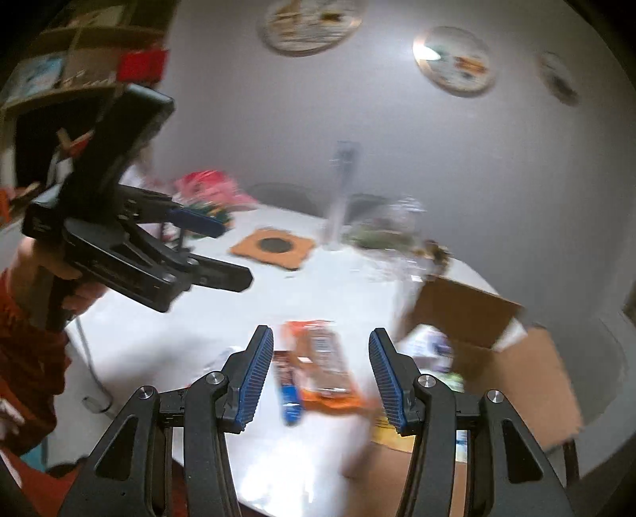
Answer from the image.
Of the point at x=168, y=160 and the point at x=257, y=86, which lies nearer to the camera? the point at x=257, y=86
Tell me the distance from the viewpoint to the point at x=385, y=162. 1095 mm
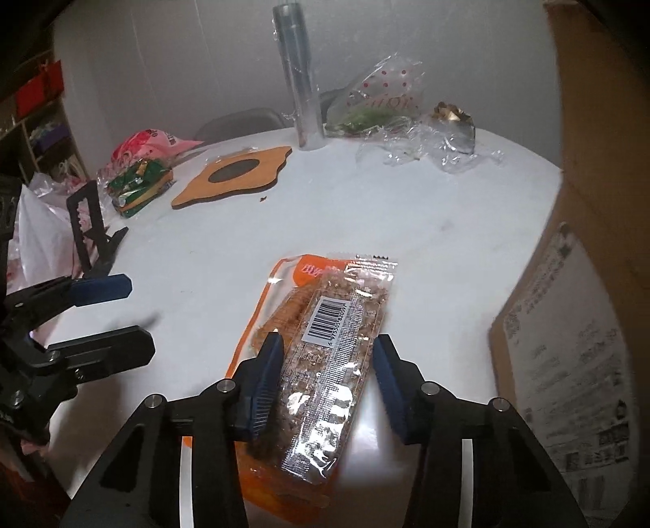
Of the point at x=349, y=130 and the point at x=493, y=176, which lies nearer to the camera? the point at x=493, y=176
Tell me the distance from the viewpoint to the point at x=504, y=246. 194 mm
